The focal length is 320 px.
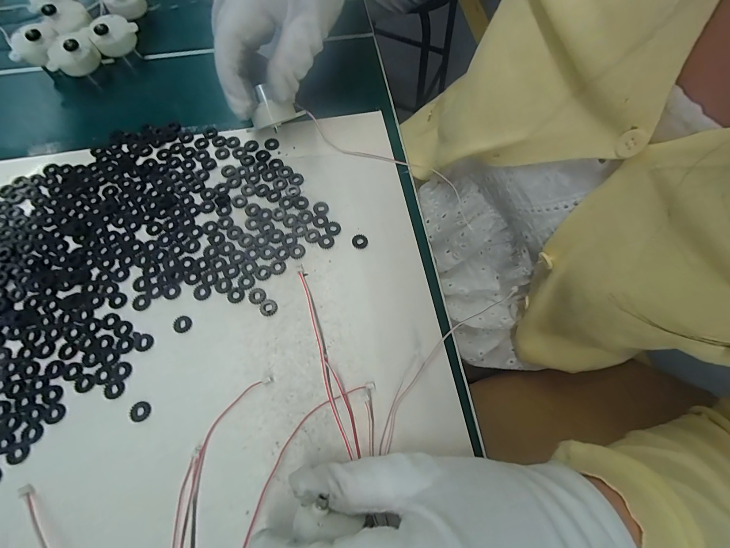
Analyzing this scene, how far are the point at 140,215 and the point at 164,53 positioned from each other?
0.164 m

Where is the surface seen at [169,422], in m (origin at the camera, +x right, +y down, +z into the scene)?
(-0.110, 0.083, 0.179)

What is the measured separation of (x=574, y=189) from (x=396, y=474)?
185mm

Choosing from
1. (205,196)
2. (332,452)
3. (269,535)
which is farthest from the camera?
(205,196)

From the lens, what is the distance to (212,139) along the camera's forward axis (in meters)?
0.248

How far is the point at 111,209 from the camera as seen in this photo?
22.5 cm

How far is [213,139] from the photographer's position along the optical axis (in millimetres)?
248

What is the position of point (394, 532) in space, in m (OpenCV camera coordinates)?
(0.012, 0.103, 0.128)

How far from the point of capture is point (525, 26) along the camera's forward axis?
7.20 inches

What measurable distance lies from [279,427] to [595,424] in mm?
257

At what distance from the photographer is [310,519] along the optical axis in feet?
0.461

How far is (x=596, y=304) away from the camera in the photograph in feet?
0.675

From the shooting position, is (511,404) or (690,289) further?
(511,404)

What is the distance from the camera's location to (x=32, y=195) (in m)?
0.229

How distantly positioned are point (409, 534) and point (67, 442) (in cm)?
18.7

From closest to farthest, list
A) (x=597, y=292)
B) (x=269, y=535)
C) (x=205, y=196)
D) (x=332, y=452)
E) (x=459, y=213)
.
(x=269, y=535) < (x=332, y=452) < (x=597, y=292) < (x=205, y=196) < (x=459, y=213)

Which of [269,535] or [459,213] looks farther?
[459,213]

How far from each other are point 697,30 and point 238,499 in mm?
299

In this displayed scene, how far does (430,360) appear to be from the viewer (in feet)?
0.630

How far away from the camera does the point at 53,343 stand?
0.193m

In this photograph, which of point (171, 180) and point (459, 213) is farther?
point (459, 213)

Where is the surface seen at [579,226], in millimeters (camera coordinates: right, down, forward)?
(128, -29, 190)

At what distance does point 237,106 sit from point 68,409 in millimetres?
209
